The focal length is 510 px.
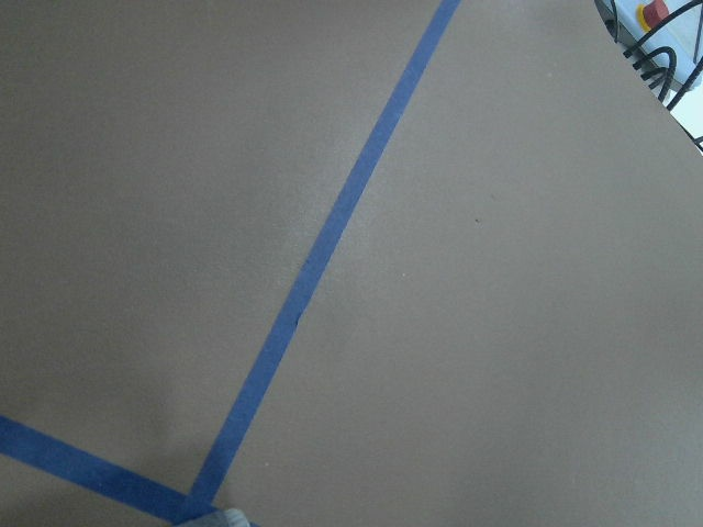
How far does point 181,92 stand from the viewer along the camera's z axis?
8.18 inches

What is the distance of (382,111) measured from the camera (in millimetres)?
261

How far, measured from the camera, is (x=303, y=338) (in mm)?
221

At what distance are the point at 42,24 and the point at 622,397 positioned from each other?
0.37m

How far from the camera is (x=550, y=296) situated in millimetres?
309

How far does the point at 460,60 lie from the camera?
29.7 cm

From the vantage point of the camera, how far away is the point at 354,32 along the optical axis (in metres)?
0.26

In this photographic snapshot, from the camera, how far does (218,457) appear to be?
0.20 meters

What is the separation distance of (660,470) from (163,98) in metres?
0.38

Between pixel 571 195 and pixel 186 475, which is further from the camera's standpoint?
pixel 571 195

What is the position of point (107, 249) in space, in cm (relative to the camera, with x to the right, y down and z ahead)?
(-8.9, -0.6, 18.5)

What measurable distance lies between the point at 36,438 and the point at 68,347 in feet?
0.10

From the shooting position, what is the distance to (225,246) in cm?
20.8

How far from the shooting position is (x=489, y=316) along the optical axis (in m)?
0.28

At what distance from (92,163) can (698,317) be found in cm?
42.7

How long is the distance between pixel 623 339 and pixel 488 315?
0.12m

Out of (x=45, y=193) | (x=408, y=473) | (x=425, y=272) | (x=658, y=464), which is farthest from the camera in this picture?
(x=658, y=464)

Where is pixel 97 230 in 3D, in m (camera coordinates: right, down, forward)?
(-0.092, -0.013, 0.184)

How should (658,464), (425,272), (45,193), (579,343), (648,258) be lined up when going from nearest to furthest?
1. (45,193)
2. (425,272)
3. (579,343)
4. (658,464)
5. (648,258)

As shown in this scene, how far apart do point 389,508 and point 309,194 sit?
0.483 feet

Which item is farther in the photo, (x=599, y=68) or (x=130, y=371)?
(x=599, y=68)

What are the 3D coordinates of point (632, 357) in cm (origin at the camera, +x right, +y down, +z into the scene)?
(18.9, 6.2, 34.3)

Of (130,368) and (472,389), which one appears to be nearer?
(130,368)
